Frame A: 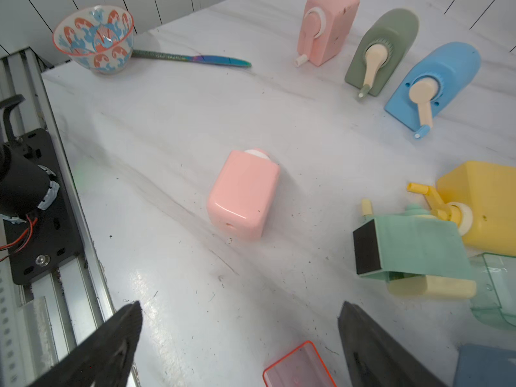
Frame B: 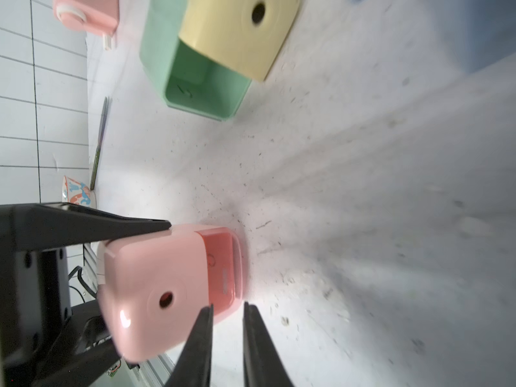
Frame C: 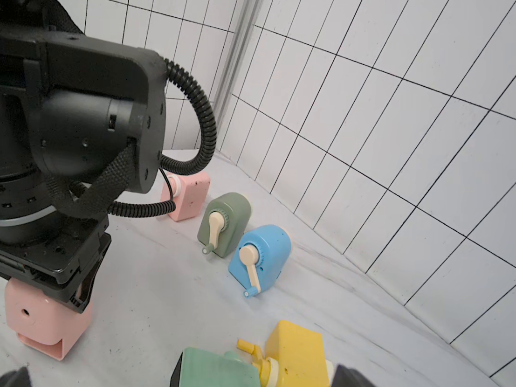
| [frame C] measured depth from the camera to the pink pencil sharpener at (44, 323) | 217 mm. |
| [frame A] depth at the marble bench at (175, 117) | 316 mm. |
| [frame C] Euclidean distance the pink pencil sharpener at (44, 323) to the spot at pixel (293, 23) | 730 mm. |
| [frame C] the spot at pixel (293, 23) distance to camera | 745 mm. |
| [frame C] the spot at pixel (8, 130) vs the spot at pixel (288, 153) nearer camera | The spot at pixel (8, 130). |
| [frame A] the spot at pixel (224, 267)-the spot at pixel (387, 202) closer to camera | The spot at pixel (224, 267). |
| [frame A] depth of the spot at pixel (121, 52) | 315 mm. |
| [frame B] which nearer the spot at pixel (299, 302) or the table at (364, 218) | The table at (364, 218). |
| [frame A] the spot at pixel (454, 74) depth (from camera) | 259 mm. |
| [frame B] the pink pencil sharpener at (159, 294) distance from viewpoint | 107 mm. |
